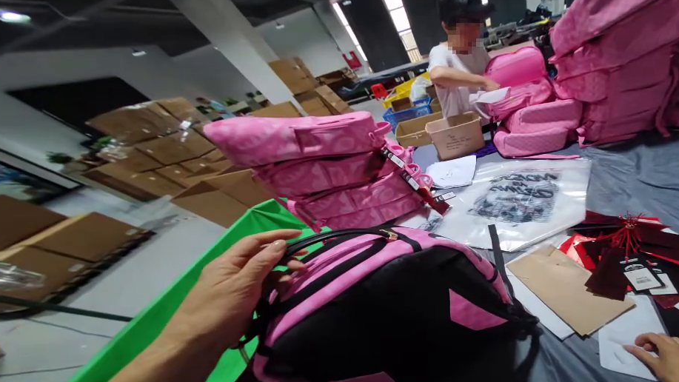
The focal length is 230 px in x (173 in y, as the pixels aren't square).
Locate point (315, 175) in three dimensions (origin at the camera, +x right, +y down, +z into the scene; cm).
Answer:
(-6.7, -6.6, 94.5)

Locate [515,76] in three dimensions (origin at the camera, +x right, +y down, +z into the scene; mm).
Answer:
(776, -751, 977)

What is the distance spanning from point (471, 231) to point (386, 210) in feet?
1.26

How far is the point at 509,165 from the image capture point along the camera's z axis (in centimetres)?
92.4

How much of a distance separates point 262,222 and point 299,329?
2.80 meters

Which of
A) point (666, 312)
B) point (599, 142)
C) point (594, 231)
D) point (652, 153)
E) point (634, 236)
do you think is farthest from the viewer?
point (599, 142)

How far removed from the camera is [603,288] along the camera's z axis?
0.31 metres

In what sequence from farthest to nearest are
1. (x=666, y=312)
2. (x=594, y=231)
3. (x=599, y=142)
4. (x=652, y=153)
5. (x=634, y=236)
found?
(x=599, y=142) → (x=652, y=153) → (x=594, y=231) → (x=634, y=236) → (x=666, y=312)

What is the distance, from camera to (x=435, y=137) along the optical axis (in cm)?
119.3

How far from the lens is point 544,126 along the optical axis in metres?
0.85

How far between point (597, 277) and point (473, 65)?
1.43m

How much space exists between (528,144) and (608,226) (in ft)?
2.09

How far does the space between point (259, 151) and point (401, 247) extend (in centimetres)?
73.0

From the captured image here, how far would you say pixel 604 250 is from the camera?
345 millimetres

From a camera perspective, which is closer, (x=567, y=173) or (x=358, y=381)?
(x=358, y=381)

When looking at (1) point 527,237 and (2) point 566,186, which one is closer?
(1) point 527,237

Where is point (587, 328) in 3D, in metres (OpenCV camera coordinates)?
(0.480, 0.387, 0.281)

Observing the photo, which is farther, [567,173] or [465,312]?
[567,173]

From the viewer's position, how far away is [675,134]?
20.89 inches

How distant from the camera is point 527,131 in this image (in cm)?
88.9

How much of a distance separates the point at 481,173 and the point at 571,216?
515mm

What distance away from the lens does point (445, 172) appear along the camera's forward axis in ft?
3.75

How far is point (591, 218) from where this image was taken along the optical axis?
18.40 inches
